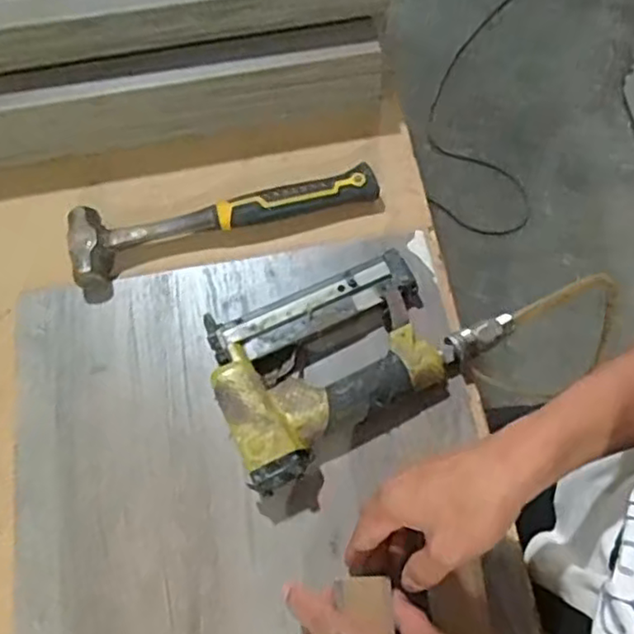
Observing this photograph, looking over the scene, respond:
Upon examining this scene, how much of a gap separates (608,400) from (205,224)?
0.37 meters

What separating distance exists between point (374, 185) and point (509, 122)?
1.36 metres

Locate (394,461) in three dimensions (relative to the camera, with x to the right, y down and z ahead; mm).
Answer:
(61, 114, 519)

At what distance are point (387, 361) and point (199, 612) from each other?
23.4cm

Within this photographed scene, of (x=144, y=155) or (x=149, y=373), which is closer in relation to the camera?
(x=149, y=373)

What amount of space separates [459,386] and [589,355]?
3.087 ft

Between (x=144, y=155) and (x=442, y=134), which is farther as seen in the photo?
(x=442, y=134)

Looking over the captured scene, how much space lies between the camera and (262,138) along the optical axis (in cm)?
67.6

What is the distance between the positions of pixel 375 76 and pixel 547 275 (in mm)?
1127

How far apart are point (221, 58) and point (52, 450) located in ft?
1.21

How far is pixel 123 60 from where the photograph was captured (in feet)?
1.93

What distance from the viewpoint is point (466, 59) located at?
74.08 inches

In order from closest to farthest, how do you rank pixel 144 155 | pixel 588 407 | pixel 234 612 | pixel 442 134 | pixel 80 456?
pixel 588 407 < pixel 234 612 < pixel 80 456 < pixel 144 155 < pixel 442 134

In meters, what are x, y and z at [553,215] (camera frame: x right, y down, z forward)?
(0.606, -0.261, 1.693)

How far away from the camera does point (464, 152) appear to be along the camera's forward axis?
5.767 ft

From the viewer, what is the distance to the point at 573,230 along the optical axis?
5.503 feet

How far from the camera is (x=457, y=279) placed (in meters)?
1.57

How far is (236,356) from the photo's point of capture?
524 mm

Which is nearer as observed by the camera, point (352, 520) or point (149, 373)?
point (352, 520)

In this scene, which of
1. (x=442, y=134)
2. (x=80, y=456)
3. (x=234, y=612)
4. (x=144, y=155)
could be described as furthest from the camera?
(x=442, y=134)

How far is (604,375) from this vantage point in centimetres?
37.6

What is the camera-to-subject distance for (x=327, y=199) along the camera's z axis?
60.0cm

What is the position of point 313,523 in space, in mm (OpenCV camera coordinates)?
(-3, 159, 507)
